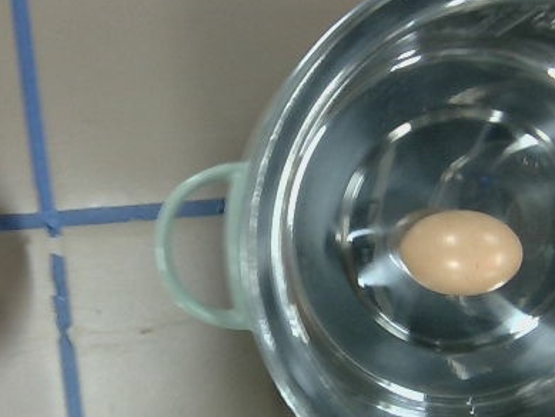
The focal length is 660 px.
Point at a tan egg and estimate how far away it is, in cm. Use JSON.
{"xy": [460, 253], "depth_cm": 32.4}
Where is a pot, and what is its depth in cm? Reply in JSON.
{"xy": [521, 83], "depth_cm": 33.6}
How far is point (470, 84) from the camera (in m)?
0.340
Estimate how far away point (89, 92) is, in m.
0.391
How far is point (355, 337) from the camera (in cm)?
36.2
